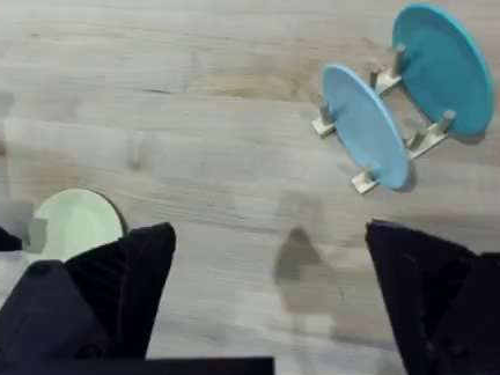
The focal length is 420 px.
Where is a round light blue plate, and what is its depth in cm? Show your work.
Position in the image: (367, 129)
Opposite edges: (327, 66), (401, 185)
Apparent span = √((401 - 327)² + (185 - 66)²) = 140 px
True span ≈ 11.1 cm
Depth = focal length × true span / apparent span = 420 × 11.1 / 140 = 33.3 cm
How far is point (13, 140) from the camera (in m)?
0.488
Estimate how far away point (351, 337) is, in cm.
39.8
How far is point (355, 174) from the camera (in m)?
0.410
